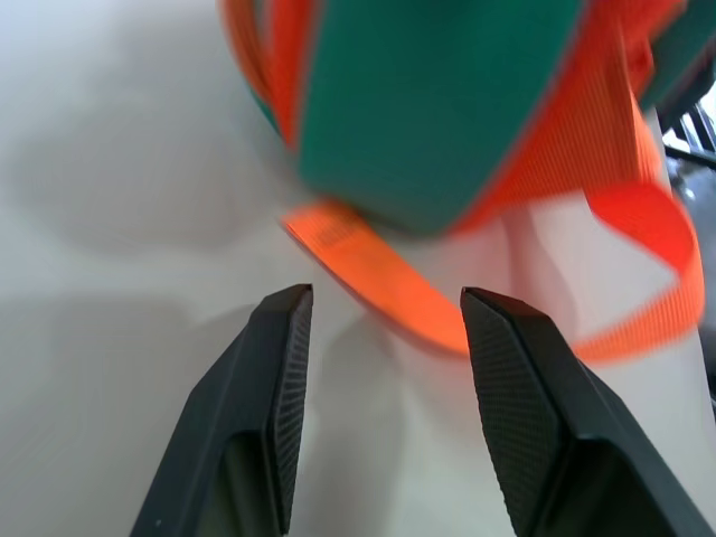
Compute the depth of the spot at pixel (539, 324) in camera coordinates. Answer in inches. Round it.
Looks like 3 inches.
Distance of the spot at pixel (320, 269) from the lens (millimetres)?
Somewhere near 137 millimetres.
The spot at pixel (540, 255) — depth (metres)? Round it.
Looks like 0.18 metres.
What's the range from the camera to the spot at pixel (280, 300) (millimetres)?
86 millimetres.
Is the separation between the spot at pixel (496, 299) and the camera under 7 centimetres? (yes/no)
No
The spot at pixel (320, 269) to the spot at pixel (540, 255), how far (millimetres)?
Looks like 93 millimetres.
